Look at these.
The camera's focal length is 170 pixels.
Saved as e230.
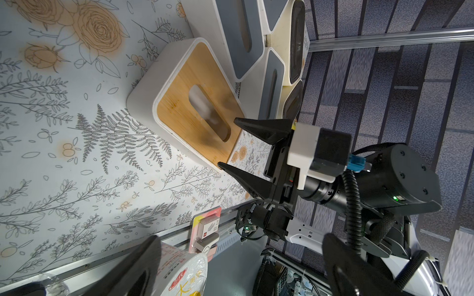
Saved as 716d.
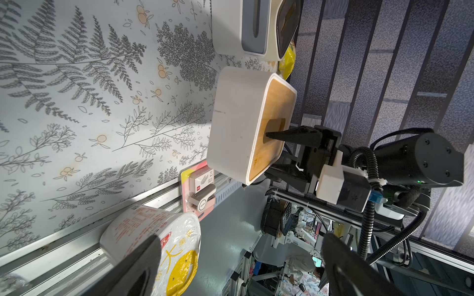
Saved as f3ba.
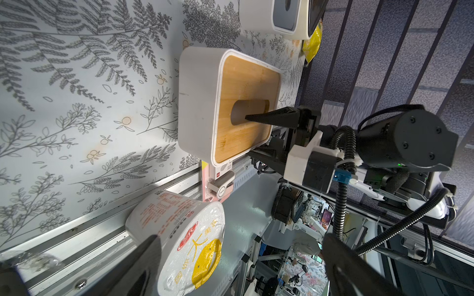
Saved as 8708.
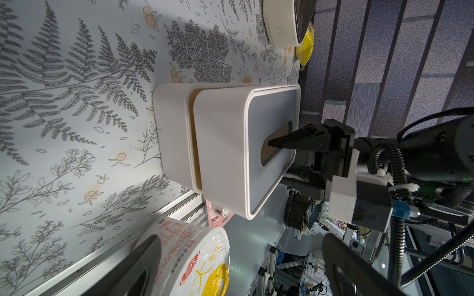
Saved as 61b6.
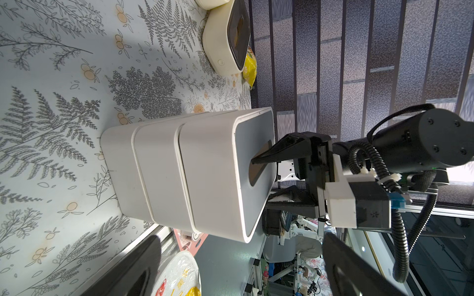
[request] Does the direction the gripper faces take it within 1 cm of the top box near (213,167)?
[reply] no
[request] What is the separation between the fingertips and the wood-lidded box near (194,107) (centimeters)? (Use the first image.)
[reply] It's 18.3 cm.
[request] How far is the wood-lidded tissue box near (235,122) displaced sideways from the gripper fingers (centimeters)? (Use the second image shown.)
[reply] 0.3 cm left.
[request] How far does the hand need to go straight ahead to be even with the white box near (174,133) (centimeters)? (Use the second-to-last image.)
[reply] Something like 10.9 cm.
